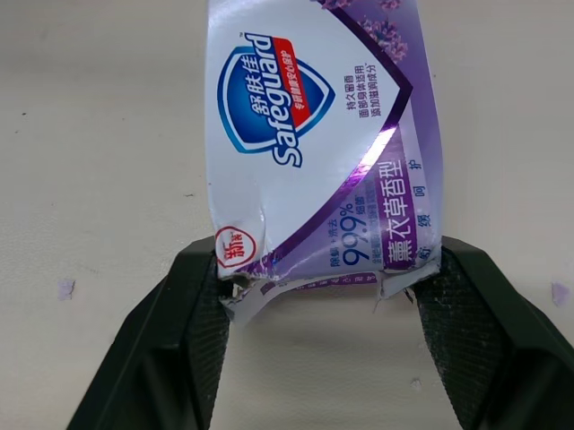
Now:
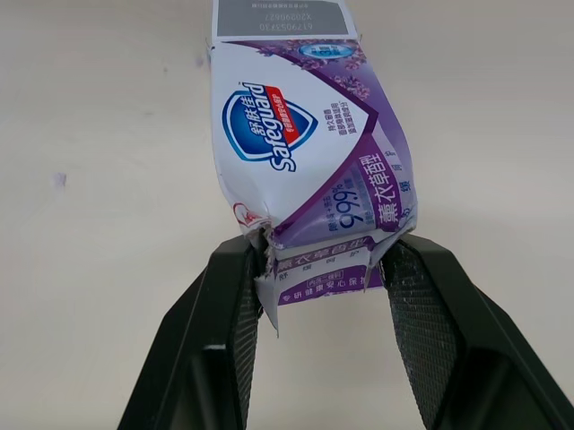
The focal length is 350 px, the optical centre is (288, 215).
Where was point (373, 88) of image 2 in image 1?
moved
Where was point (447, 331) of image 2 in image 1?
on the gripper
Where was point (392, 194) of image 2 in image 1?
moved
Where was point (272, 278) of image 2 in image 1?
moved
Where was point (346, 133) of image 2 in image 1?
moved
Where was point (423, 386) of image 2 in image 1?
on the gripper
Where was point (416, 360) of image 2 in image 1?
on the gripper
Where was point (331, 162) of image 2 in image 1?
moved
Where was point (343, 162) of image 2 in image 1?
moved
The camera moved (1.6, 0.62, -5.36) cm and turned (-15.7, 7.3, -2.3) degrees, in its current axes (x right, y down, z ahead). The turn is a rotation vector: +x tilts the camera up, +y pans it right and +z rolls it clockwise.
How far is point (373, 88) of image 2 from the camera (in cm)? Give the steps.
In image 1: it moved, so can't triangulate
Depth by eye: about 10.9 cm
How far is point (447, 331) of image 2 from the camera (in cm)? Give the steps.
In image 1: it moves with the camera, so can't triangulate
Depth by eye: about 6.3 cm
